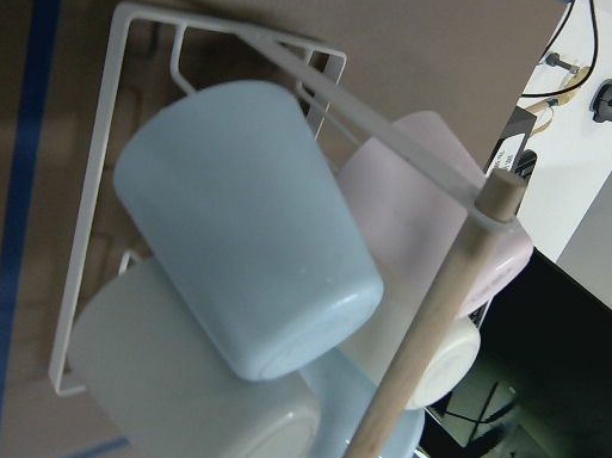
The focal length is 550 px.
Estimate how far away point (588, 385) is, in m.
0.59
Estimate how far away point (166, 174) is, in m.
0.18
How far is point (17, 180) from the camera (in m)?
0.26
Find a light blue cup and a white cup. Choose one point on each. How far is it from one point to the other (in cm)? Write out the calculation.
Light blue cup: pixel (227, 187), depth ≈ 17.5 cm
White cup: pixel (144, 358), depth ≈ 19.7 cm
Offset across the image ≈ 7.0 cm
Depth offset = 19.7 - 17.5 = 2.2 cm
Total distance = √(offset across the image² + depth offset²) = √(7.0² + 2.2²) = 7.3 cm
